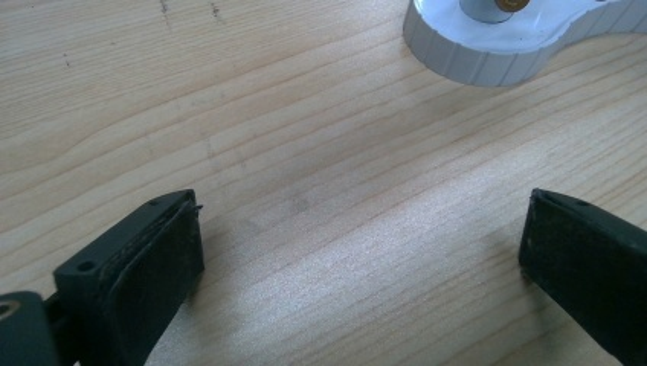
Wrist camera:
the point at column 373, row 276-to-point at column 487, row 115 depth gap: 2.5 centimetres
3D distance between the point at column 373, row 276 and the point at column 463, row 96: 7.6 centimetres
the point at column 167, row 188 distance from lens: 10.8 centimetres
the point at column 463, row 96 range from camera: 12.4 centimetres
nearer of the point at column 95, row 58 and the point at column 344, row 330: The point at column 344, row 330
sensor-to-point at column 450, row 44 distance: 11.8 centimetres
